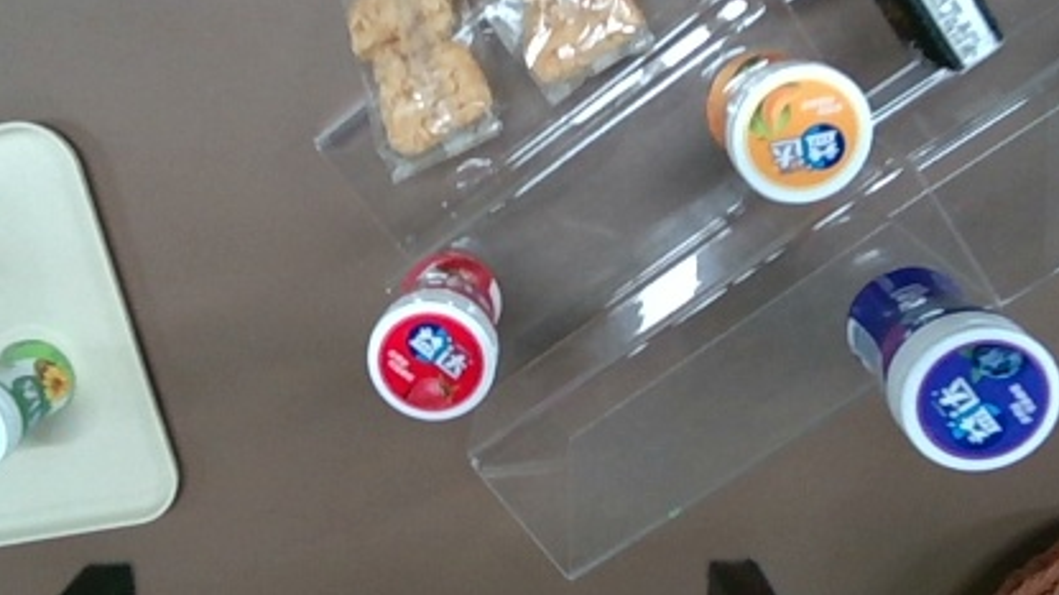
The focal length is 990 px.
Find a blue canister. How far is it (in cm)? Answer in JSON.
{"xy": [973, 386], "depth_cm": 34.0}
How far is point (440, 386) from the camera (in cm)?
42.2
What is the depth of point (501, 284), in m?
0.584
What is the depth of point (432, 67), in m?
0.505
